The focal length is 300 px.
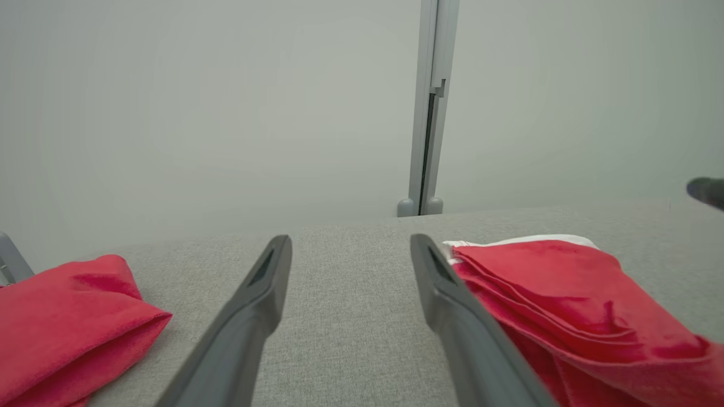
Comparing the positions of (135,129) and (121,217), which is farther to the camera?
(121,217)

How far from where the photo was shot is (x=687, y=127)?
28.74 inches

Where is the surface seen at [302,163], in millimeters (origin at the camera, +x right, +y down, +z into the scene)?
(-129, -87, 661)

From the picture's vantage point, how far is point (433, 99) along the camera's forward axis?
653mm

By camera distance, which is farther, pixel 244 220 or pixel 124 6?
pixel 244 220

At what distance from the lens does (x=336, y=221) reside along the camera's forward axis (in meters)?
0.733

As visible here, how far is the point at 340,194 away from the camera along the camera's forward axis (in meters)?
0.706

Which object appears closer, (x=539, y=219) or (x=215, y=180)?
(x=539, y=219)

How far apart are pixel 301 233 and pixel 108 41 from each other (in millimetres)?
512

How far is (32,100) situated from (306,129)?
51.5cm

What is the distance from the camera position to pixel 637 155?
0.749 metres

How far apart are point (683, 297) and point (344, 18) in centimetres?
60.3

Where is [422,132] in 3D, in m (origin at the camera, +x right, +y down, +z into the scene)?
(0.132, -0.156, 0.669)

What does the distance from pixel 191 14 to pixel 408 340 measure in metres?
0.619

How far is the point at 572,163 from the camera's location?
73.9cm

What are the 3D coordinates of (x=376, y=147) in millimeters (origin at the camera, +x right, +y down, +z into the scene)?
(33, -121, 668)

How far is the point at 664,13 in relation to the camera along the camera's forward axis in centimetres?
60.7

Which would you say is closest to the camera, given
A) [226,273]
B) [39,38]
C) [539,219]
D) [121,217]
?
[226,273]

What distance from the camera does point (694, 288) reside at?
25.3 centimetres

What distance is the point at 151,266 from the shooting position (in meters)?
0.316

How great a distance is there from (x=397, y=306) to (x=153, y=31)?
0.616 meters

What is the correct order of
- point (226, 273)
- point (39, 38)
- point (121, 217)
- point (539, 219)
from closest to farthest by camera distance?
point (226, 273) < point (539, 219) < point (39, 38) < point (121, 217)

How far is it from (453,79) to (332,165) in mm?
306
